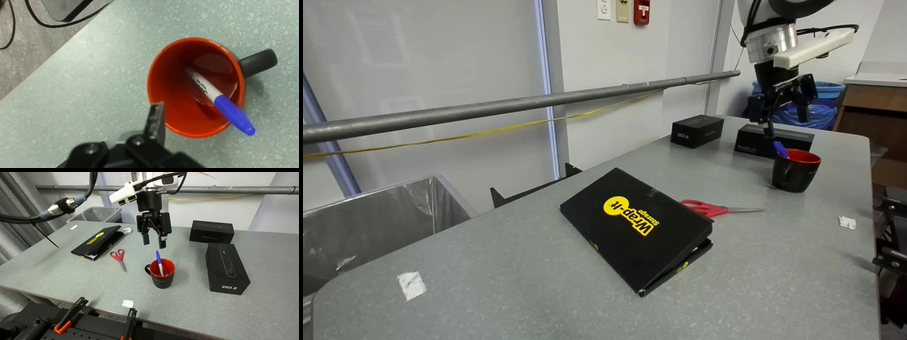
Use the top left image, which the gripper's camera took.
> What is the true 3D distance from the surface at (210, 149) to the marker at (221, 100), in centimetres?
12.1 cm.
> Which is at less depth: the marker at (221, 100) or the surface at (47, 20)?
The marker at (221, 100).
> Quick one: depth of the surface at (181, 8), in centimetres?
31.5 cm.
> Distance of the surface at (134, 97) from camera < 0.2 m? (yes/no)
No.
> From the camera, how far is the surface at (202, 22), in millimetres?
306 mm.
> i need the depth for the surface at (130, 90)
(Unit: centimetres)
35.8 cm.
